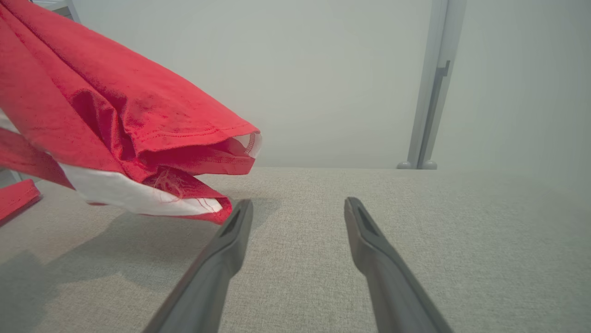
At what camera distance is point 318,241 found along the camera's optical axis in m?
0.251

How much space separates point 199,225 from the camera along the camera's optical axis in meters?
0.287

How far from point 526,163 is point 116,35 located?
3.867 feet

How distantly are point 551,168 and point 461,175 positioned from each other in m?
0.501

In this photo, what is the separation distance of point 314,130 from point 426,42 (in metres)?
0.334

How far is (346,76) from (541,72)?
1.460 feet

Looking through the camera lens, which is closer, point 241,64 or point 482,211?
point 482,211

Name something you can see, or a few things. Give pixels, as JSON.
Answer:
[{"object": "red cloth", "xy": [16, 196]}]

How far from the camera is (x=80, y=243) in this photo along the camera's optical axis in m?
0.279

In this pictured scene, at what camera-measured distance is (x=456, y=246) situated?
0.236m

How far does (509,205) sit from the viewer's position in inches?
11.35

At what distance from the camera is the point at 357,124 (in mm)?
622

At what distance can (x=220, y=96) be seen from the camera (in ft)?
2.144

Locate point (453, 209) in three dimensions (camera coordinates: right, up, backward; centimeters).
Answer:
(20.2, -5.6, -28.7)

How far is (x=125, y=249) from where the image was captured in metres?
0.261

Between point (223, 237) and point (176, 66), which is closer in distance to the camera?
point (223, 237)

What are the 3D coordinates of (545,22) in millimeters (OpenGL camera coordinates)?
(538, 305, -453)

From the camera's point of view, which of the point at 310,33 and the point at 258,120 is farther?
the point at 258,120
